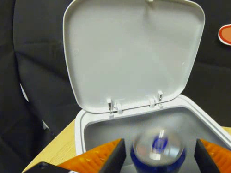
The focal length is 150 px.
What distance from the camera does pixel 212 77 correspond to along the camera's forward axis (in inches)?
13.56

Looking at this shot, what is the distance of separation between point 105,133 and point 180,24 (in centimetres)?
25.6

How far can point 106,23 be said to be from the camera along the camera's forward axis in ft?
0.590

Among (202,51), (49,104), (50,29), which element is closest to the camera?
(202,51)

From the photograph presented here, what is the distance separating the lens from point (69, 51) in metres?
0.189

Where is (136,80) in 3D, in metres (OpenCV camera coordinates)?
(0.034, -0.012, 0.246)

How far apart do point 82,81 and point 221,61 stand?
0.333 m

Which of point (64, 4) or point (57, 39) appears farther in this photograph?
point (57, 39)

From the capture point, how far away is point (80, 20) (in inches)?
6.66

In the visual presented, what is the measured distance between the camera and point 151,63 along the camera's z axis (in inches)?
9.20

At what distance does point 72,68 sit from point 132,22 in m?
0.109

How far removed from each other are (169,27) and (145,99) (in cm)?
15.5

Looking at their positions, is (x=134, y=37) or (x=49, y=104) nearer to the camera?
(x=134, y=37)

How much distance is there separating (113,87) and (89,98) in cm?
4.5

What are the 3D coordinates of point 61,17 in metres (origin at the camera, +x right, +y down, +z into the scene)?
(-0.210, -0.264, 0.451)

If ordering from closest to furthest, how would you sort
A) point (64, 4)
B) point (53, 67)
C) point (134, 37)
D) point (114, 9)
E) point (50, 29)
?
point (114, 9) → point (134, 37) → point (64, 4) → point (50, 29) → point (53, 67)

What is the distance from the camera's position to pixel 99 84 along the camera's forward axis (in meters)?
0.234

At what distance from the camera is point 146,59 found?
226mm

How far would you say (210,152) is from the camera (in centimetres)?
9.6

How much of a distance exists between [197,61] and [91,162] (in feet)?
1.178

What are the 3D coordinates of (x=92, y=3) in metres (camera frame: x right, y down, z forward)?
(-0.037, -0.114, 0.158)

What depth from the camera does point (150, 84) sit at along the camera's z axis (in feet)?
0.847

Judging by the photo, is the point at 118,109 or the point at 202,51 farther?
the point at 202,51
